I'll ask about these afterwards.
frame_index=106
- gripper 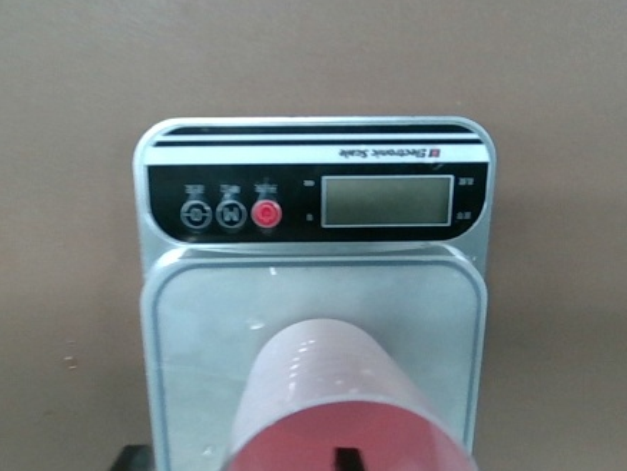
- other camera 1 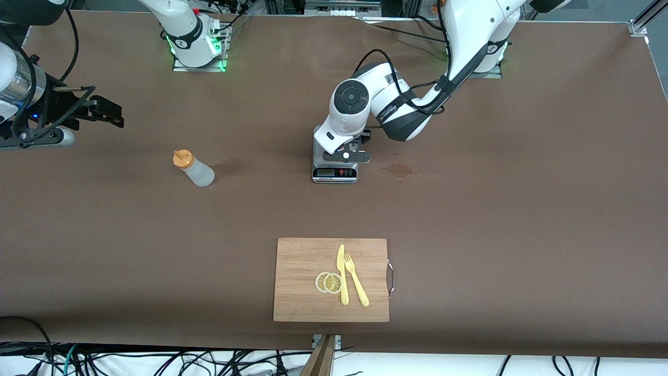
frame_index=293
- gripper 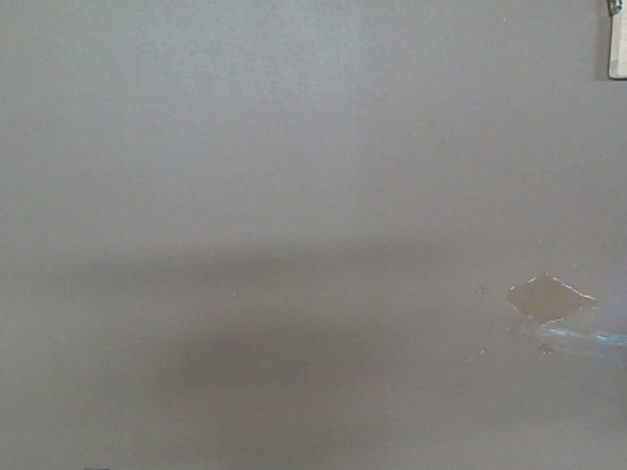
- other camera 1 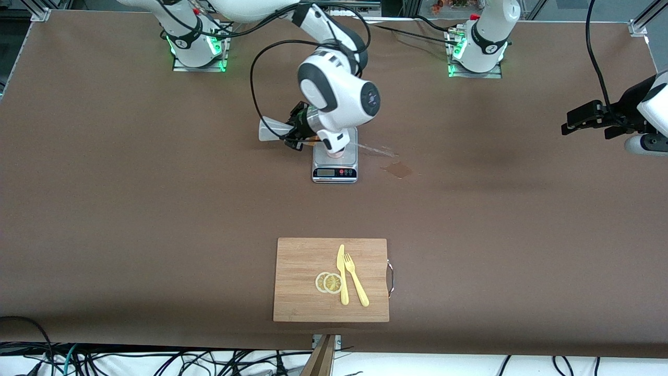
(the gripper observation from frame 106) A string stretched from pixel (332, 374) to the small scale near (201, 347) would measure 9cm.
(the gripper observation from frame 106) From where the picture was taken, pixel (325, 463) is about 20cm away.
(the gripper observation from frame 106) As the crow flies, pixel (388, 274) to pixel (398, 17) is 11cm.
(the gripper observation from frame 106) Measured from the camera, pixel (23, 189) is 24cm away.
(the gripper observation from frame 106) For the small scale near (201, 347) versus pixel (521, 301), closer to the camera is the small scale near (201, 347).
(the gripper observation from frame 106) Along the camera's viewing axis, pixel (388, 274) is 24cm out.
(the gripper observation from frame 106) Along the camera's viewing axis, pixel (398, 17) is 24cm out.
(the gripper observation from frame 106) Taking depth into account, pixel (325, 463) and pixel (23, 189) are 18cm apart.
